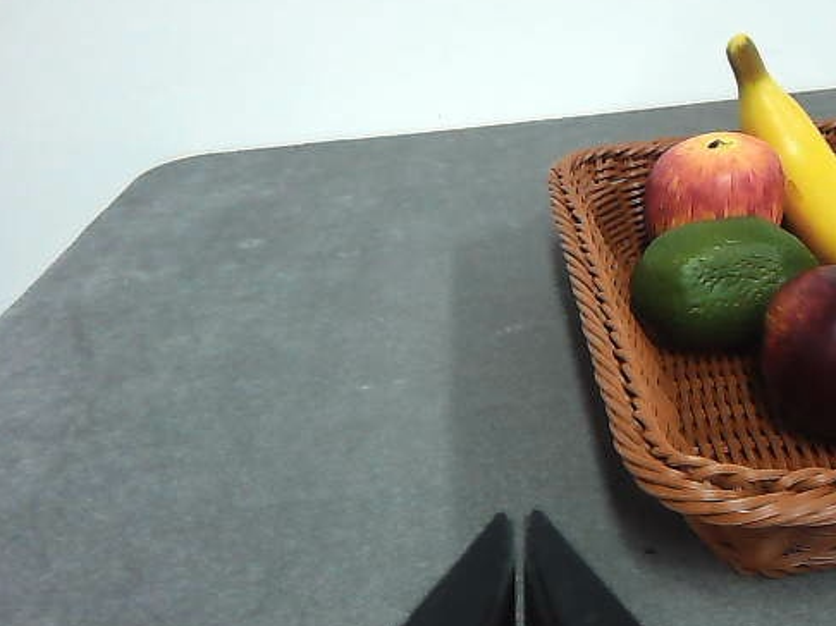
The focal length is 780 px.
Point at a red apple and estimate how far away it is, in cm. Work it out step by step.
Position in the image: (714, 181)
Edges: (646, 188), (783, 175)
Size in pixels = √((783 − 646)² + (188 − 175)²) = 138 px
Real size ≈ 6.4 cm
Depth = focal length × real size ÷ size in pixels = 780 × 6.4 ÷ 138 = 36.2 cm
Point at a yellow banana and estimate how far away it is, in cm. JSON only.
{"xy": [835, 193], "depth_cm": 37.1}
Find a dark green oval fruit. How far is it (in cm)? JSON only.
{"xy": [718, 279], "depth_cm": 32.1}
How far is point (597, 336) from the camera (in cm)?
27.9
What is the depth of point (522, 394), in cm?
35.0
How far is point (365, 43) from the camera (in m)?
0.650
